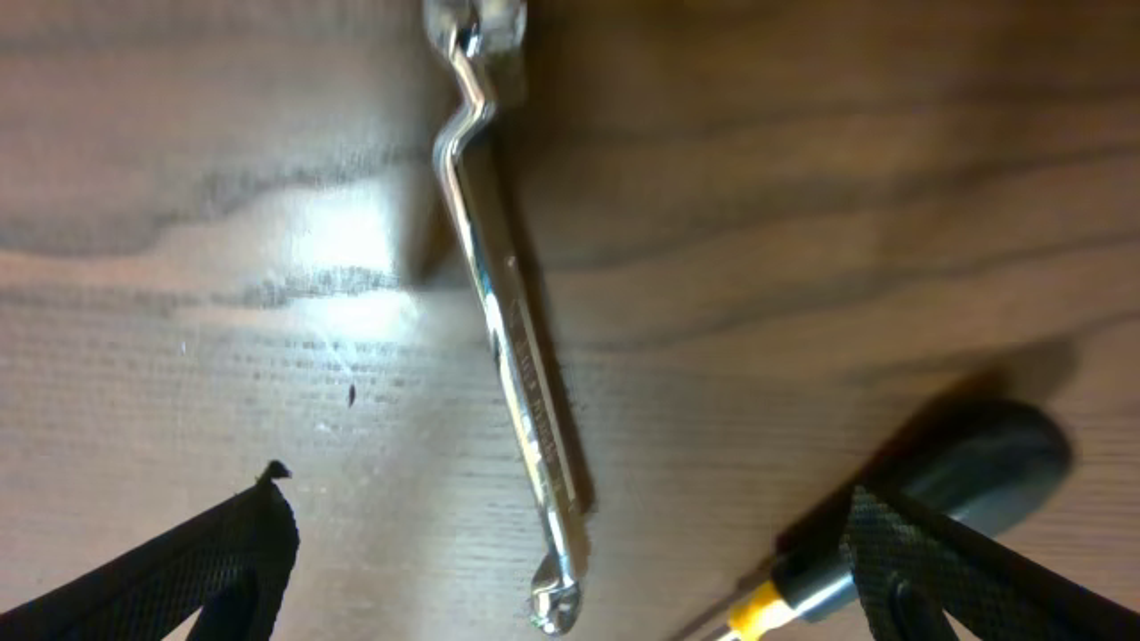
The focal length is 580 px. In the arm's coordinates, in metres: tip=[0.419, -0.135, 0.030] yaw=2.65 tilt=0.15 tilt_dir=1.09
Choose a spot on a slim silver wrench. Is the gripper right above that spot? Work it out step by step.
Slim silver wrench: at (519, 376)
Spot straight below the gripper: (565, 374)
Gap right in the image ≈ -0.009 m
Gap up in the image ≈ 0.004 m
Image right, in the arm's axes = (cos(yaw), sin(yaw)) = (cos(2.65), sin(2.65)) = (-0.882, 0.472)
Image up, in the arm's axes = (-sin(yaw), cos(yaw)) = (-0.472, -0.882)
Move = gap right · image right + gap up · image up = -0.009 · (-0.882, 0.472) + 0.004 · (-0.472, -0.882) = (0.006, -0.008) m
Goal = tip + move = (0.419, -0.135) + (0.006, -0.008) = (0.425, -0.143) m
Distance to move = √(0.006² + (-0.008)²) = 0.010 m
Lined up (within 0.02 m)? 0.010 < 0.02, so yes
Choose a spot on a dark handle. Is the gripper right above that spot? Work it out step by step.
Dark handle: at (971, 467)
Spot straight below the gripper: (565, 374)
Gap right in the image ≈ 0.087 m
Gap up in the image ≈ -0.012 m
Image right, in the arm's axes = (cos(yaw), sin(yaw)) = (cos(2.65), sin(2.65)) = (-0.882, 0.472)
Image up, in the arm's axes = (-sin(yaw), cos(yaw)) = (-0.472, -0.882)
Move = gap right · image right + gap up · image up = 0.087 · (-0.882, 0.472) + (-0.012) · (-0.472, -0.882) = (-0.071, 0.052) m
Goal = tip + move = (0.419, -0.135) + (-0.071, 0.052) = (0.348, -0.083) m
Distance to move = √((-0.071)² + 0.052²) = 0.088 m
Lined up (within 0.02 m)? 0.088 ≥ 0.02, so no
